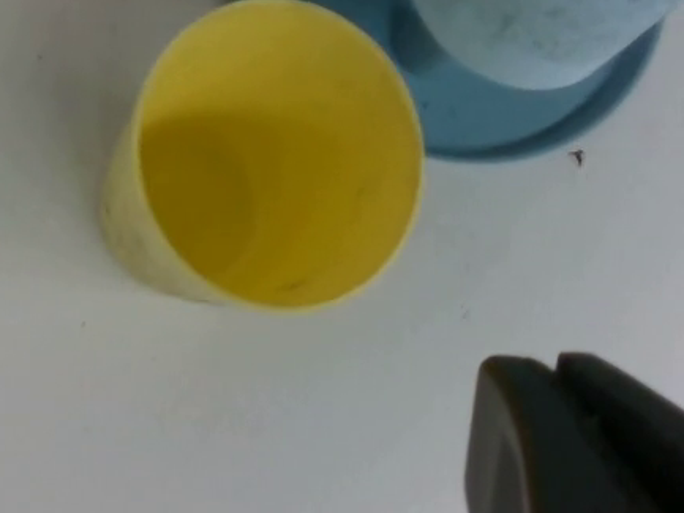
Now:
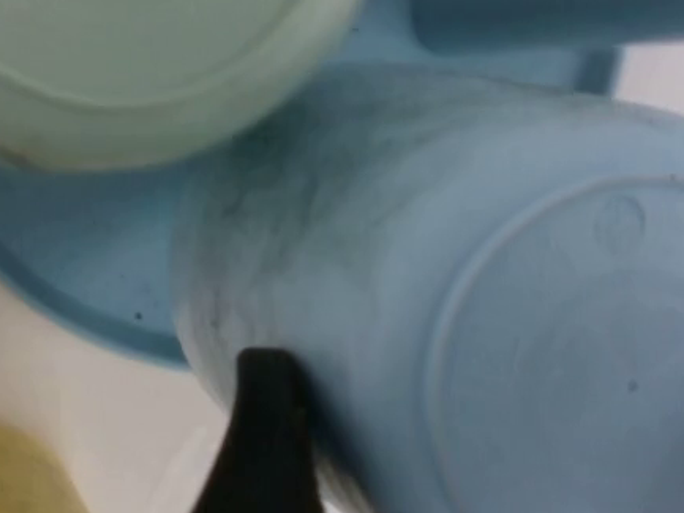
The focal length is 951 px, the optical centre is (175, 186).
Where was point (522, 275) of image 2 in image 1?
out of view
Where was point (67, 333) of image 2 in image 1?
hidden
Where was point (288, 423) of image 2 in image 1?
on the gripper
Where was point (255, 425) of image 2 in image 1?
on the gripper
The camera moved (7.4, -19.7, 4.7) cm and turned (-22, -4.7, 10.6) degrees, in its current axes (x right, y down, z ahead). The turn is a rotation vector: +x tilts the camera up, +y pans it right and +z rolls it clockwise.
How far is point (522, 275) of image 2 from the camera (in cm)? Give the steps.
Match in image 1: out of view, so can't triangulate
Depth ≈ 9.6 cm
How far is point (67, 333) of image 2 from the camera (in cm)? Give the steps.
Match in image 1: hidden, so can't triangulate
Depth ≈ 25.7 cm
